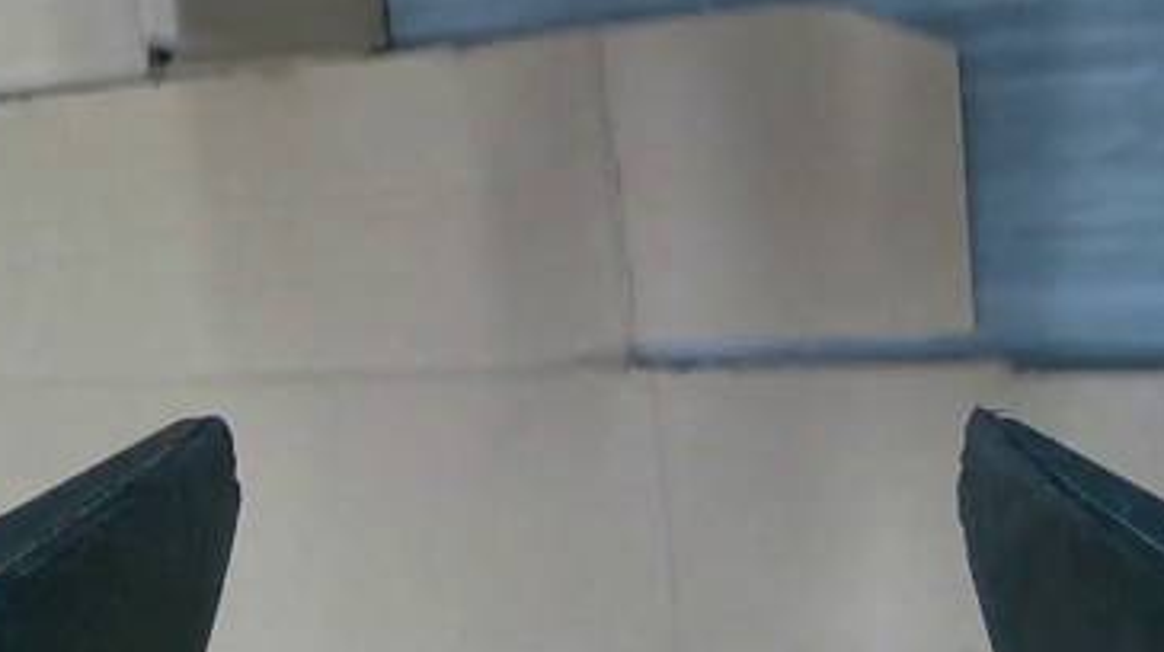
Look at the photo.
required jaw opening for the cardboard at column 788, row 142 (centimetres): 6
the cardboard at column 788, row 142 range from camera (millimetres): 209
